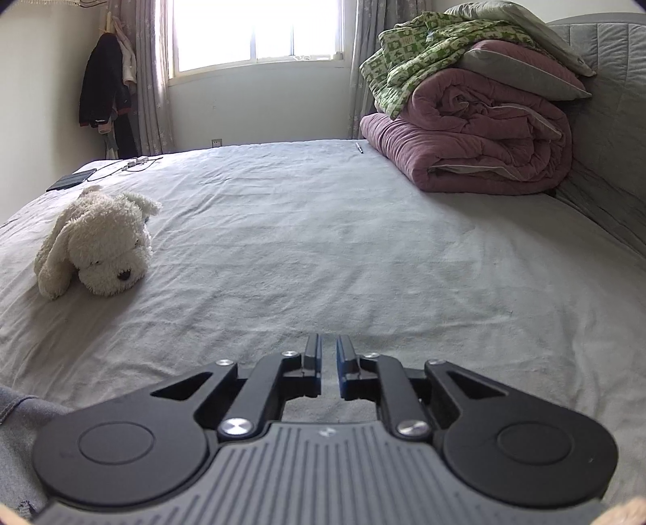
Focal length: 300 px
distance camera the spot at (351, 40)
around 172.8 centimeters
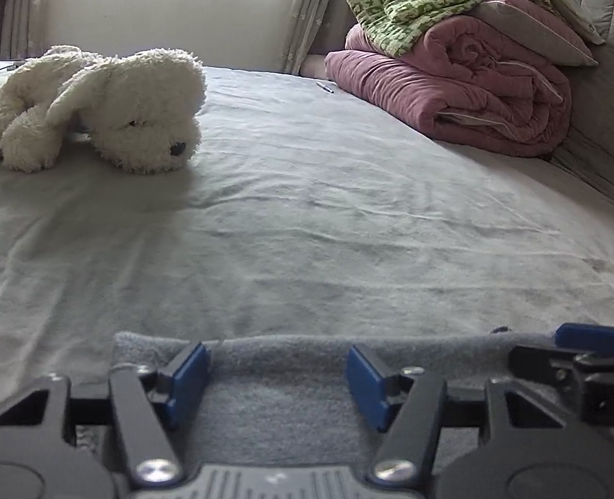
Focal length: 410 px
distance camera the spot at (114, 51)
around 194.5 centimeters
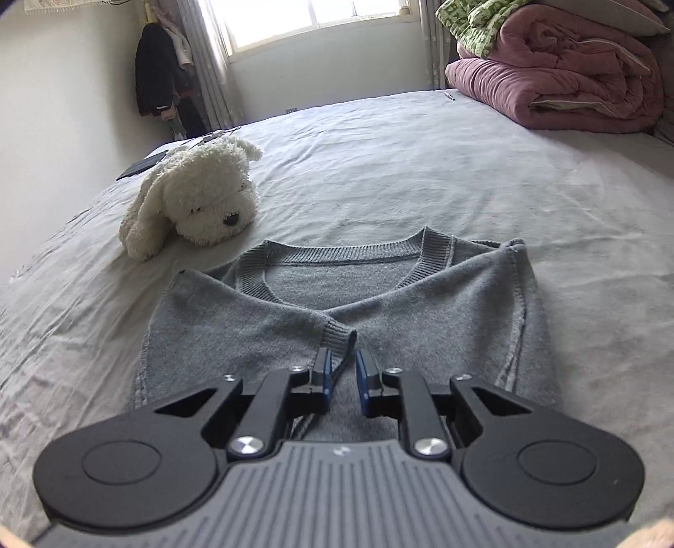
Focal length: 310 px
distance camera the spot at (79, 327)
around 28.9 centimeters
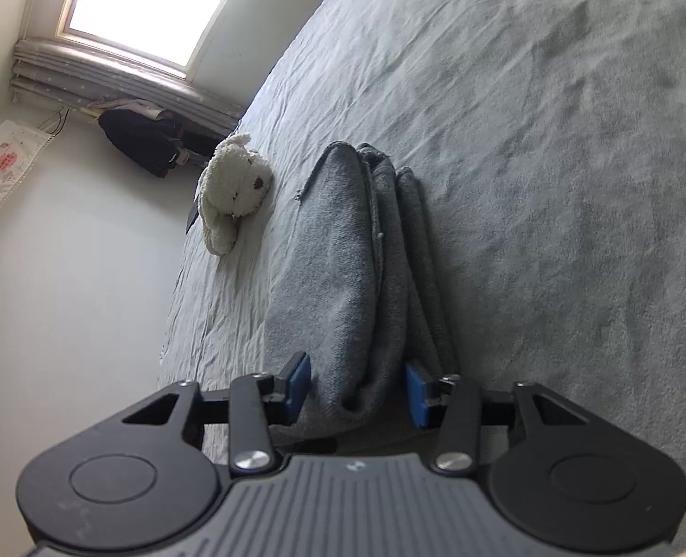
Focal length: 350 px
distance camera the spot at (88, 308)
around 164.7 centimeters
